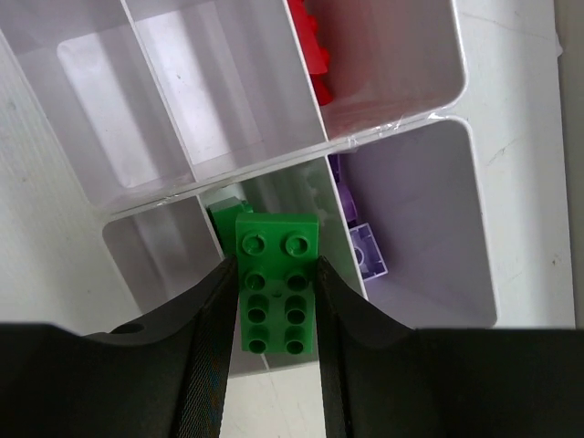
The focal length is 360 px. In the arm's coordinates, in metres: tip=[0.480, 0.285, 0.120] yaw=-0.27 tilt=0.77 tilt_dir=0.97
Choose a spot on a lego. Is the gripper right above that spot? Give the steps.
Lego: pixel (276, 250)
Going straight down, the gripper lands at: (277, 264)
Gap right in the image ≈ -0.003 m
Gap up in the image ≈ 0.008 m
Image right, in the arm's axes = (cos(yaw), sin(yaw)) = (cos(-0.27), sin(-0.27)) = (0.964, -0.267)
Image up, in the arm's axes = (-sin(yaw), cos(yaw)) = (0.267, 0.964)
Move = gap right × image right + gap up × image up = -0.003 × (0.964, -0.267) + 0.008 × (0.267, 0.964) = (-0.001, 0.009) m
Goal = tip + move = (0.480, 0.285) + (-0.001, 0.009) = (0.479, 0.294) m
Length of the move = √((-0.001)² + 0.009²) = 0.009 m
Lined up (within 0.02 m)? 0.009 < 0.02, so yes
